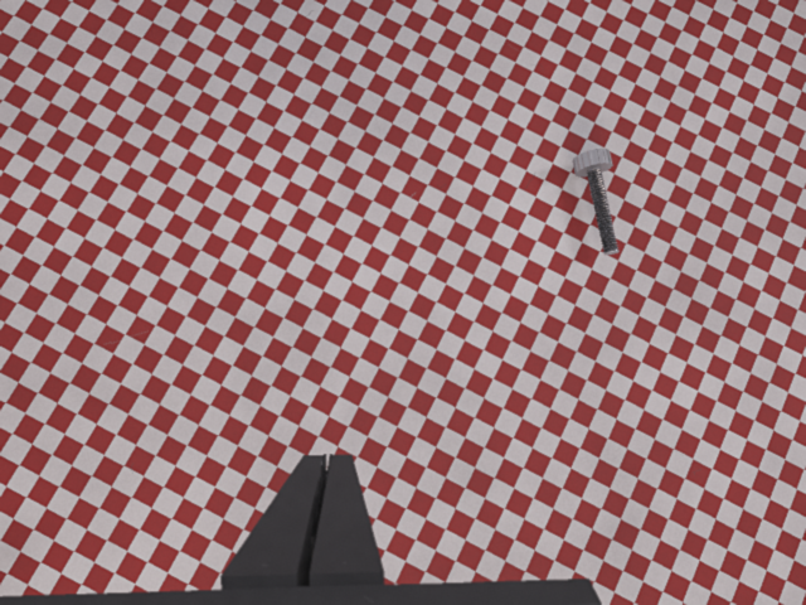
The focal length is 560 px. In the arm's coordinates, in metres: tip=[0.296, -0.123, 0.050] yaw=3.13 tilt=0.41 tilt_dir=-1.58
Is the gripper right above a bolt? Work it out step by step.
Bolt: pixel (593, 172)
Spot straight below the gripper: (344, 442)
Error right in the picture ≈ 0.098 m
Error up in the picture ≈ 0.103 m
Picture right, in the arm's axes = (cos(yaw), sin(yaw)) = (cos(3.13), sin(3.13)) = (-1.000, 0.012)
Picture up, in the arm's axes = (-sin(yaw), cos(yaw)) = (-0.012, -1.000)
Move = error right × picture right + error up × picture up = 0.098 × (-1.000, 0.012) + 0.103 × (-0.012, -1.000) = (-0.099, -0.102) m
Target = tip + move = (0.296, -0.123) + (-0.099, -0.102) = (0.197, -0.225) m
Distance to move = √((-0.099)² + (-0.102)²) = 0.142 m
Lined up (within 0.02 m)? 0.142 ≥ 0.02, so no
